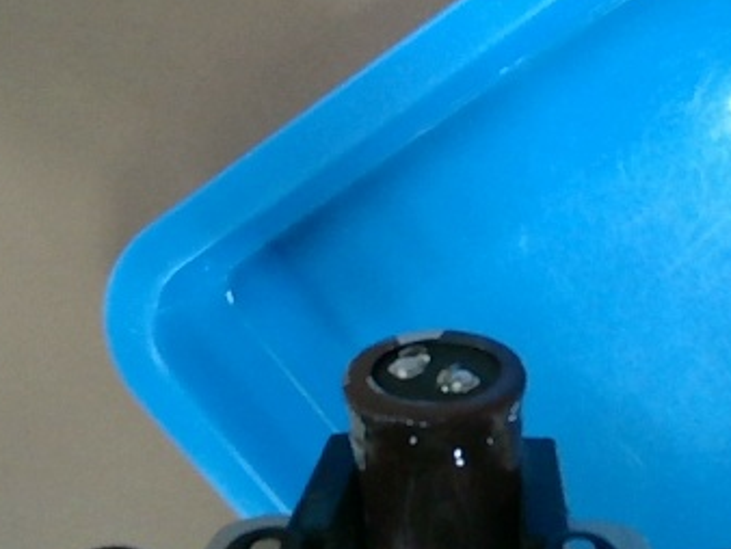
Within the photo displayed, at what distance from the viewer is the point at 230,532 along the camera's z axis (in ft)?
0.437

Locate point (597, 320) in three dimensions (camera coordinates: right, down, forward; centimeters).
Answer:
(6.8, 1.4, 24.0)

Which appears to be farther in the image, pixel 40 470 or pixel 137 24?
pixel 40 470

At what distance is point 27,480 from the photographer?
0.301 meters

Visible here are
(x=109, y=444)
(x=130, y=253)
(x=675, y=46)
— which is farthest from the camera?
(x=109, y=444)

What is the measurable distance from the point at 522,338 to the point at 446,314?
0.077 feet

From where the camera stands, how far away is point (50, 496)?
0.302m

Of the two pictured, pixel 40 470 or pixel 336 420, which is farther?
pixel 40 470

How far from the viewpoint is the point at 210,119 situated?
243mm

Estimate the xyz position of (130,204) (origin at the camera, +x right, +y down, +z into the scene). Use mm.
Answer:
(-67, -21, 257)

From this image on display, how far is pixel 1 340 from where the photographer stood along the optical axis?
0.928 feet

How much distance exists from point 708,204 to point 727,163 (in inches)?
0.50

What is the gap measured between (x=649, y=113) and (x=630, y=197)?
0.080 ft

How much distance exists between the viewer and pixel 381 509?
13.5cm

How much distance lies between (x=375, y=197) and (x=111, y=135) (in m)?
0.078

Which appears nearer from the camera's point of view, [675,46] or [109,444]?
[675,46]

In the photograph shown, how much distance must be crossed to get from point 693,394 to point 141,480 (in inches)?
7.04

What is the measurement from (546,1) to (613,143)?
5.3cm

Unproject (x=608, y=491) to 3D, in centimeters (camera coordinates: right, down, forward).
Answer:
(7.7, 6.8, 26.1)

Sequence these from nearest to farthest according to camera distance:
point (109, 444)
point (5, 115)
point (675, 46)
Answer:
point (675, 46) < point (5, 115) < point (109, 444)

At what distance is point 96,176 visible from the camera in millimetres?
256

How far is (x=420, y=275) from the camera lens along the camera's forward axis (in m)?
0.244

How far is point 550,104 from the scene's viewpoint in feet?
0.718
